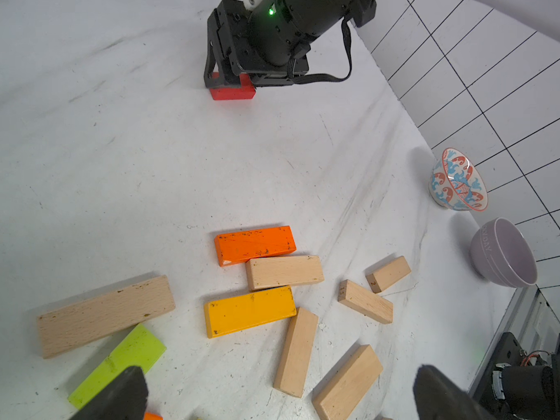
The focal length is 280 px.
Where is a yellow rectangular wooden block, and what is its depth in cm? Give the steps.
Pixel: (239, 313)
Endpoints: (205, 321), (294, 301)
Apparent size = √((294 - 205)² + (321 - 301)²) = 91 px
Physical size ≈ 9.2 cm
Depth = focal length · physical size / apparent size = 280 · 9.2 / 91 = 28.3 cm
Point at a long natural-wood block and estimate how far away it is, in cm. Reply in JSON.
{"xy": [85, 321], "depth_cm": 20.4}
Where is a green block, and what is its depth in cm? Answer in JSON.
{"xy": [140, 349], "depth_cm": 21.3}
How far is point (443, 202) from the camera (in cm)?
50.3
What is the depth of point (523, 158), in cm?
53.8
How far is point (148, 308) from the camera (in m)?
0.226
